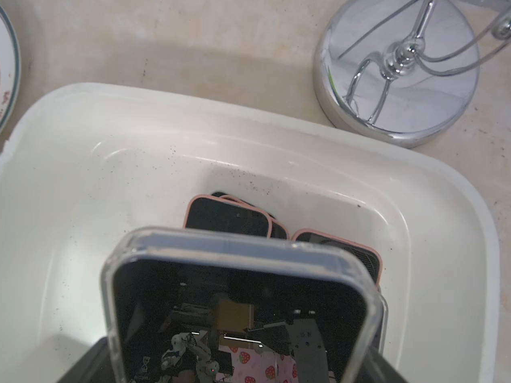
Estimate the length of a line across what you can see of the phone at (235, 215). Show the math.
True span ≈ 6.9 cm
Opposite edges: (186, 210), (270, 219)
Span in the image = sqrt((270 - 186)^2 + (219 - 210)^2) = 84 px
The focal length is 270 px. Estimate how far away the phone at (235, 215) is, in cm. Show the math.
Distance from the camera = focal length * true span / span in the image = 270 * 6.9 / 84 = 22.2 cm
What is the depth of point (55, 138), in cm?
21.0
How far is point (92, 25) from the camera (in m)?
0.282
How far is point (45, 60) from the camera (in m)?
0.281
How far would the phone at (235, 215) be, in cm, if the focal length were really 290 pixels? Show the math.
Distance from the camera = focal length * true span / span in the image = 290 * 6.9 / 84 = 23.8 cm
